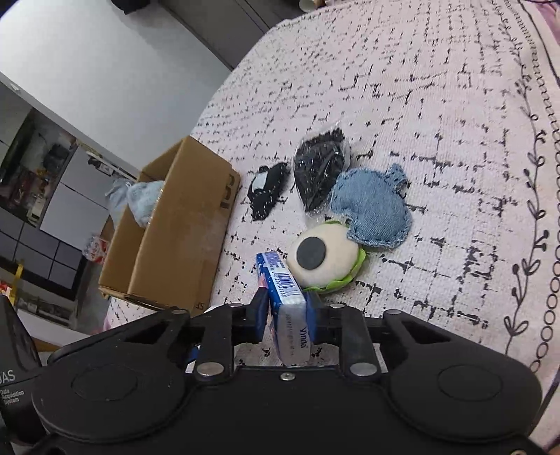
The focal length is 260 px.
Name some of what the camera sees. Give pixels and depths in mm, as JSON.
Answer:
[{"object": "blue tissue pack", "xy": [287, 308], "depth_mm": 118}, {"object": "box", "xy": [182, 238], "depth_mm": 256}, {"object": "cream eye-shaped plush", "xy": [322, 257], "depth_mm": 179}, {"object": "white bedspread", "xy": [402, 87], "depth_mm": 223}]

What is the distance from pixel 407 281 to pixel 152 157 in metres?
1.475

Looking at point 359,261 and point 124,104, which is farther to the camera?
point 124,104

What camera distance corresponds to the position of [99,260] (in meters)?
1.922

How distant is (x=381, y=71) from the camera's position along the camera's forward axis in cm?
25.5

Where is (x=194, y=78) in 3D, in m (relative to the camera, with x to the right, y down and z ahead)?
(-0.571, -0.941, 1.342)

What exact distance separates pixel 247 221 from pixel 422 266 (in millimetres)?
195

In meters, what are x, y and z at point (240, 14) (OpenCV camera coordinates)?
(-0.247, -1.149, 1.021)

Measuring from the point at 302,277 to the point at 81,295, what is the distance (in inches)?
121.08

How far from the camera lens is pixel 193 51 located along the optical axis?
1271 millimetres

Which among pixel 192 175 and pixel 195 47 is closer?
pixel 192 175

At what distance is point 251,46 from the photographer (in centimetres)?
124.7

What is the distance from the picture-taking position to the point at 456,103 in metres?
0.174

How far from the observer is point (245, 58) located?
1.884ft

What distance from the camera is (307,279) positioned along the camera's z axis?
181 mm

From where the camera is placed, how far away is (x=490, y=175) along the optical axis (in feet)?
0.475

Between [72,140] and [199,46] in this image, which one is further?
[72,140]

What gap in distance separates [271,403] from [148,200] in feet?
1.081
